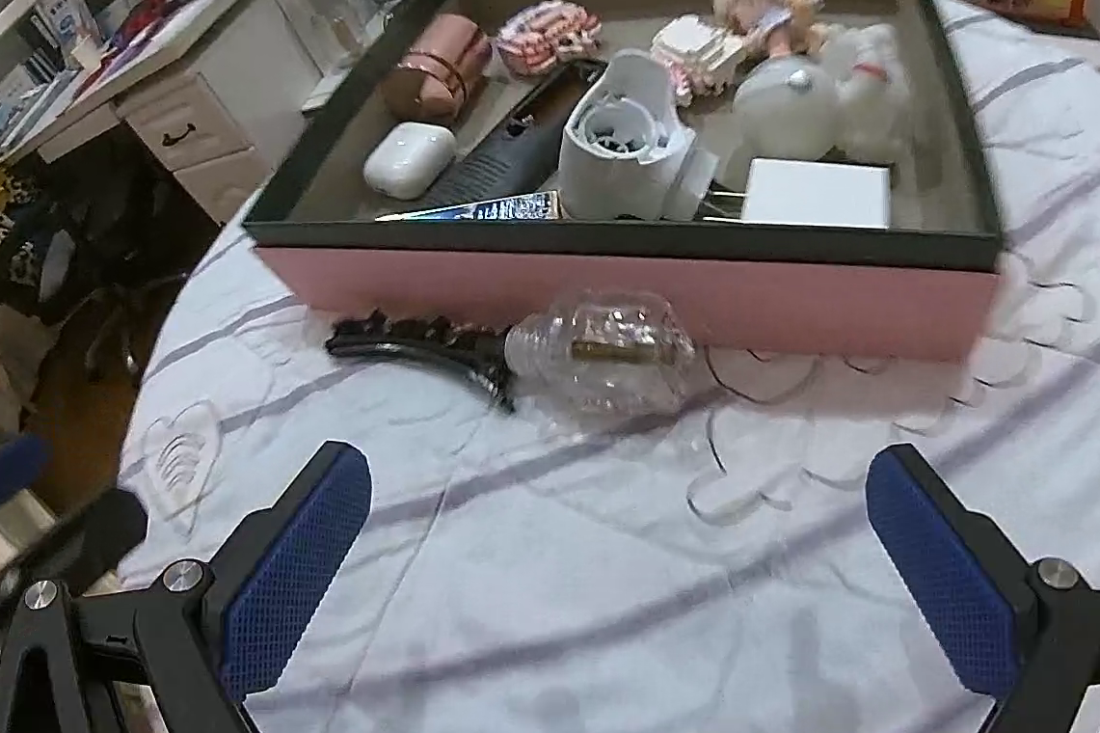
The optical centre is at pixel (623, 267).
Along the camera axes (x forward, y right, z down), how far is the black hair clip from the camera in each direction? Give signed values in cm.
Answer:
(21.7, -7.4, 2.4)
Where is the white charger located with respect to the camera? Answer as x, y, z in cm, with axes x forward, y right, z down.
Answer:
(19.2, 7.0, -2.9)
